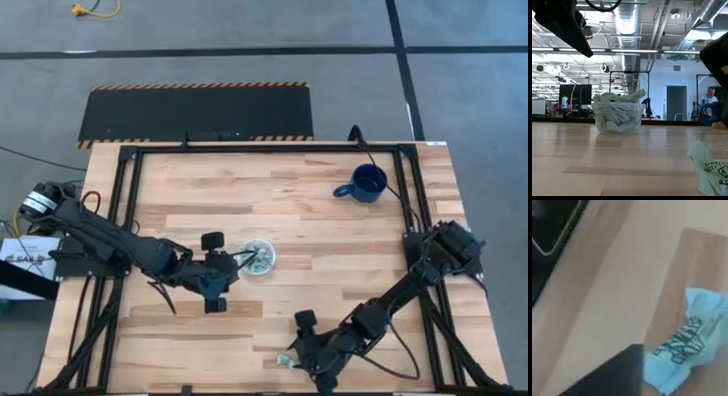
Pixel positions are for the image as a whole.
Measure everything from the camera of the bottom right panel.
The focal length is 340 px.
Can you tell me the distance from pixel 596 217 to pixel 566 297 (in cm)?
4.9

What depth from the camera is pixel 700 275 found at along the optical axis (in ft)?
0.512

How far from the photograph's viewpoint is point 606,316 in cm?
15.4

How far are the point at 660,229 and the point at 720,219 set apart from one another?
0.032m

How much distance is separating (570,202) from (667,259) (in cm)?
5.4

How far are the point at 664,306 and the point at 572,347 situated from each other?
0.044m

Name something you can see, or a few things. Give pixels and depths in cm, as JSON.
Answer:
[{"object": "single loose wrapper", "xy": [691, 342], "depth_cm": 12.8}]

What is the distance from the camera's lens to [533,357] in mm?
150

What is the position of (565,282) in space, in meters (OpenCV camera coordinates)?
(-0.030, -0.008, 0.166)

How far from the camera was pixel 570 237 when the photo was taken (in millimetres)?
178

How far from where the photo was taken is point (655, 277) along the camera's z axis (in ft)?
0.522

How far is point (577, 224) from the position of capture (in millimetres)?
182

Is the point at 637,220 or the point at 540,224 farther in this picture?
the point at 637,220

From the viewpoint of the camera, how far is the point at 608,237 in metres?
0.175

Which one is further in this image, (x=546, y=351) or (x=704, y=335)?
(x=546, y=351)

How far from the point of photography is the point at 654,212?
178mm

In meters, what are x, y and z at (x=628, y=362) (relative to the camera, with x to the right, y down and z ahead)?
(0.000, 0.017, 0.090)

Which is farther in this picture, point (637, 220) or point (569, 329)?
point (637, 220)
